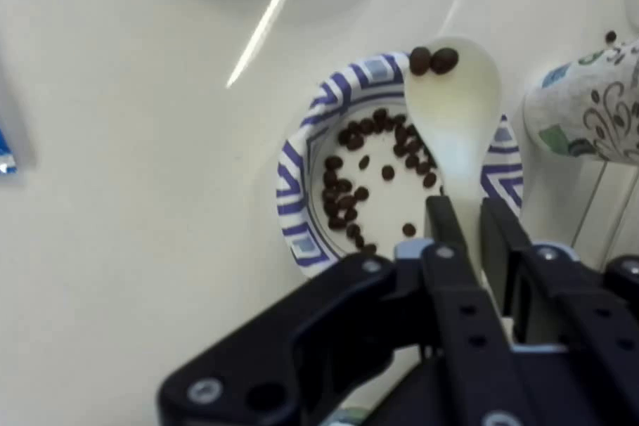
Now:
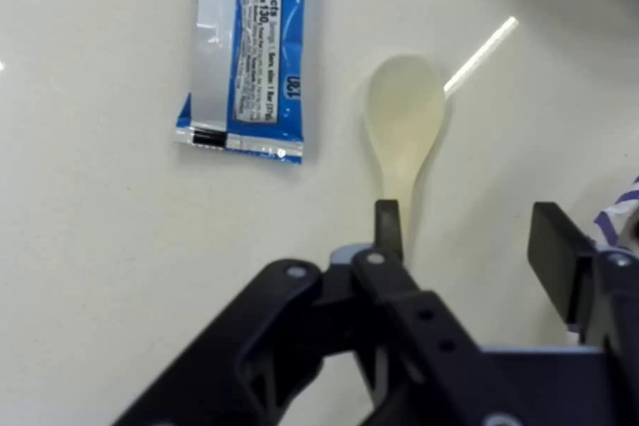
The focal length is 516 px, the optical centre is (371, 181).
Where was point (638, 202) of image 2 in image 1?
[310, 126]
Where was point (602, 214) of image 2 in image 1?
[286, 143]
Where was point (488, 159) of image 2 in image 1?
[197, 120]
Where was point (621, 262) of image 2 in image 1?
on the gripper
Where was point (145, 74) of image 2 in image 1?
out of view
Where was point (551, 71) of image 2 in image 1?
[230, 31]
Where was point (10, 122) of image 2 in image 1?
out of view
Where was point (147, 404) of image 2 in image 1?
on the gripper
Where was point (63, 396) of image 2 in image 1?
out of view
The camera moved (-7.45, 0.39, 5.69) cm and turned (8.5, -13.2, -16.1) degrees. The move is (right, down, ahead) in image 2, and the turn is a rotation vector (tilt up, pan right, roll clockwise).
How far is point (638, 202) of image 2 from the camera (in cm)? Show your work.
In image 1: (310, 126)
Lens distortion: small
Corrected for the turn = (310, 126) rotated by (-8.5, 13.2, 16.1) degrees = (435, 204)
Disparity in x = 435 - 638 = -203 px
Pixels from centre = 435 - 371 = 64 px
Depth = (focal length · move right - pixels from centre · move ahead) / disparity = (516 · (-7.45) - 64 · 5.69) / (-203) = (-3844.2 - 364.16) / (-203) = -4208.36 / (-203) = 20.7 cm
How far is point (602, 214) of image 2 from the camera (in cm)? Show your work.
In image 1: (286, 143)
Lens distortion: small
Corrected for the turn = (286, 143) rotated by (-8.5, 13.2, 16.1) degrees = (407, 214)
Disparity in x = 407 - 602 = -195 px
Pixels from centre = 407 - 371 = 36 px
Depth = (focal length · move right - pixels from centre · move ahead) / disparity = (516 · (-7.45) - 36 · 5.69) / (-195) = (-3844.2 - 204.84) / (-195) = -4049.04 / (-195) = 20.8 cm
